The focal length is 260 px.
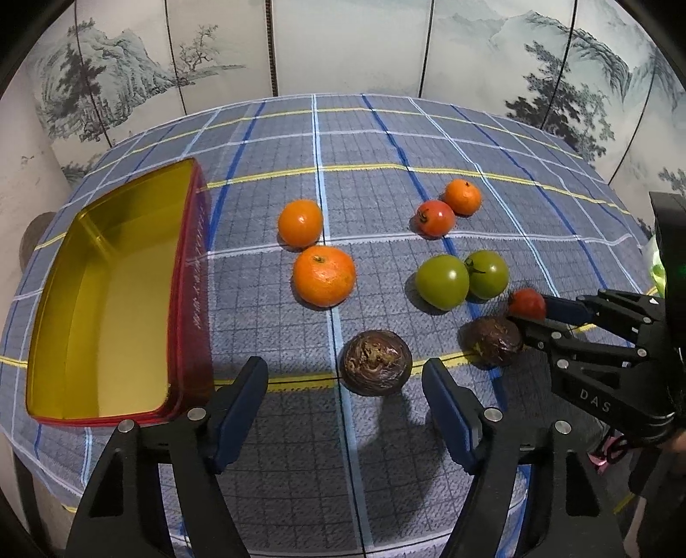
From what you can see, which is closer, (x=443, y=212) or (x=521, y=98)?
(x=443, y=212)

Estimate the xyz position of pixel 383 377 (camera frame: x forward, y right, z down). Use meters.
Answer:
(0.131, 0.021, 0.045)

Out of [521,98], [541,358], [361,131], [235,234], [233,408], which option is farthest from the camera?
[521,98]

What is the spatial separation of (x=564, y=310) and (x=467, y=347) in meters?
0.086

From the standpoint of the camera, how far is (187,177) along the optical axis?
0.219 m

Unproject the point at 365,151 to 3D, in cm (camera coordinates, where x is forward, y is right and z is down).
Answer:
(29.5, 2.8, -17.3)

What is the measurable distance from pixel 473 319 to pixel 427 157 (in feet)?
0.745

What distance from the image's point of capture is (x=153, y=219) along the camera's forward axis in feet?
0.747

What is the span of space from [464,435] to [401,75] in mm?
974

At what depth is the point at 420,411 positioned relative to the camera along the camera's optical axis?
0.461 feet

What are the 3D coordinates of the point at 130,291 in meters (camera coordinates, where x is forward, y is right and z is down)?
(0.180, -0.192, 0.001)

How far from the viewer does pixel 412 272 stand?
0.195 metres

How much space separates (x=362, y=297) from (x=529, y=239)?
197mm

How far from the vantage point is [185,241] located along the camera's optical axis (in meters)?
0.151

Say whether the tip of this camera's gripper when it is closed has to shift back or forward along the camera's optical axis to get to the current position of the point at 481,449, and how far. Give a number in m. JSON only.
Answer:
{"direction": "back", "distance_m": 0.071}

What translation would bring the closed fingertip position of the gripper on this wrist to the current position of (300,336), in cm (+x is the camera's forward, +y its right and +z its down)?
(3.6, -2.7, -0.5)

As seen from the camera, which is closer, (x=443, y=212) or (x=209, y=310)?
(x=209, y=310)

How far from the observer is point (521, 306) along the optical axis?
6.16 inches

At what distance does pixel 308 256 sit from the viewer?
0.161 meters

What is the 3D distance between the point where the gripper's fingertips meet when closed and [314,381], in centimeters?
3.3

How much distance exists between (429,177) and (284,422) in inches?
10.90

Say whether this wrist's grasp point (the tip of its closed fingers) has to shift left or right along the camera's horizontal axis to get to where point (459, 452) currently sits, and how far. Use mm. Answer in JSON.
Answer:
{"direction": "right", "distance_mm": 37}

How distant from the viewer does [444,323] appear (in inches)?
6.78

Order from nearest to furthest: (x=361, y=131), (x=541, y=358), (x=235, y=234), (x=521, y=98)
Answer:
(x=541, y=358)
(x=235, y=234)
(x=361, y=131)
(x=521, y=98)

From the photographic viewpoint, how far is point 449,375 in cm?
9.3

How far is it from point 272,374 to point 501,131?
0.591 meters
